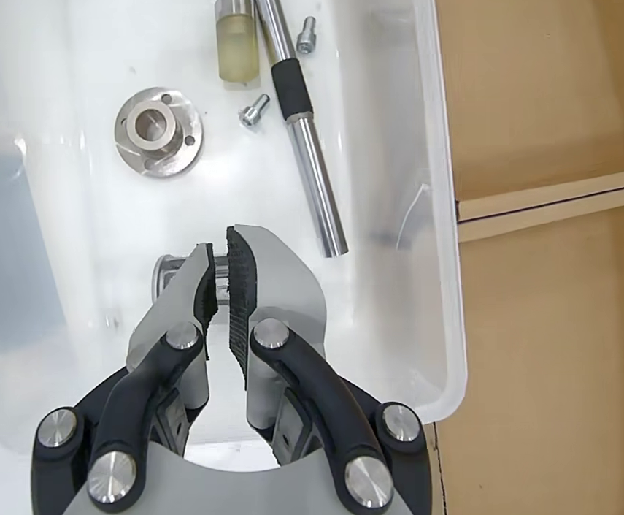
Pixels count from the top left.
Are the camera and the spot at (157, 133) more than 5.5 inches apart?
Yep

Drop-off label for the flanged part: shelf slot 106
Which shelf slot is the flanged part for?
The flanged part goes in shelf slot 106.

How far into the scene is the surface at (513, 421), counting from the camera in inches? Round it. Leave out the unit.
11

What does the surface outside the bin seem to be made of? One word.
Cardboard

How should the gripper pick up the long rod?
Close the jaws across its narrow width and lift it steadily so it doesn't roll or swing.

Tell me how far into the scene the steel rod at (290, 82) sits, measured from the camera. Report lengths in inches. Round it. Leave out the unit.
8

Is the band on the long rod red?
No, it's black.

